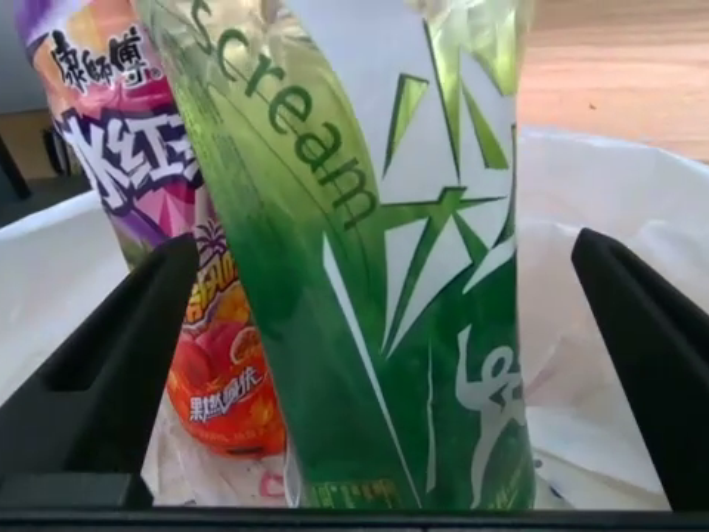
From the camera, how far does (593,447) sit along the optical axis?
16.2 centimetres

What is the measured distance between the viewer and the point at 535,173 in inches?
7.38

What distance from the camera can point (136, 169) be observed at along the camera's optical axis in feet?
0.43

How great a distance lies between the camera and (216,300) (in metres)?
0.15

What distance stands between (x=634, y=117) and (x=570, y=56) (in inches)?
2.77

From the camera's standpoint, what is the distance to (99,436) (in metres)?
0.07

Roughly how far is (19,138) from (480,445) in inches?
23.62

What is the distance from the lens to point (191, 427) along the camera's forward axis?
0.18 meters

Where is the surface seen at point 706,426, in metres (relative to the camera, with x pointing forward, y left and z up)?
(0.075, -0.055, -0.025)

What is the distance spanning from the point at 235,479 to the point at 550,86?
377 millimetres

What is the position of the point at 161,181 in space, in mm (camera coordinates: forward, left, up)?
(133, 53, 23)

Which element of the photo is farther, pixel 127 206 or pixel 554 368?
pixel 554 368

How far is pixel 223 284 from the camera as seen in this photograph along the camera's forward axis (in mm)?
151

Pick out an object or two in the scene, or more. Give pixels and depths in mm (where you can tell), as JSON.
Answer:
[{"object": "tea bottle", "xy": [164, 222], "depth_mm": 140}, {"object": "green bottle", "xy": [386, 266]}]

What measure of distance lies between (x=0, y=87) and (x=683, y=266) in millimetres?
499

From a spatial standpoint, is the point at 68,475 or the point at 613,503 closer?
the point at 68,475

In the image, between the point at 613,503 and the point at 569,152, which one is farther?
the point at 569,152

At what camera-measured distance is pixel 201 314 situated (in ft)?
0.50
